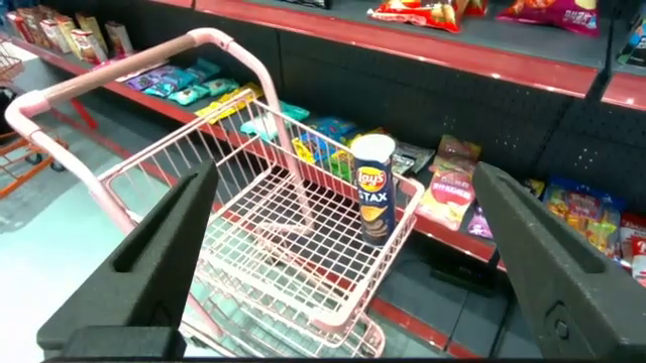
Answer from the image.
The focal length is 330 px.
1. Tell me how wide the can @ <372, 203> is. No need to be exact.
60 millimeters
